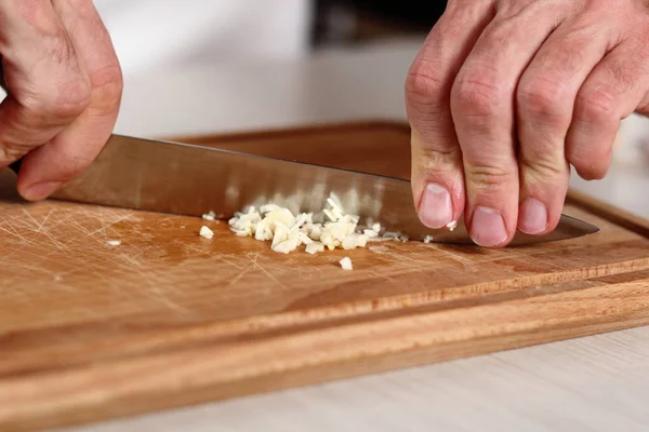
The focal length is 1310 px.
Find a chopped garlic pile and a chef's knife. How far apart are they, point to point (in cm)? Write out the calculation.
Chopped garlic pile: pixel (309, 228), depth ~ 45.2 cm
Chef's knife: pixel (256, 187), depth ~ 46.6 cm
Offset across the image ~ 2.4 cm
Depth offset = 46.6 - 45.2 = 1.4 cm
Straight-line distance = sqrt(offset across the image**2 + depth offset**2) = sqrt(2.4**2 + 1.4**2) = 2.8 cm
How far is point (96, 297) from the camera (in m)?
0.389
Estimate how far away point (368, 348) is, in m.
0.376
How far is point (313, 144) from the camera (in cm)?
58.8
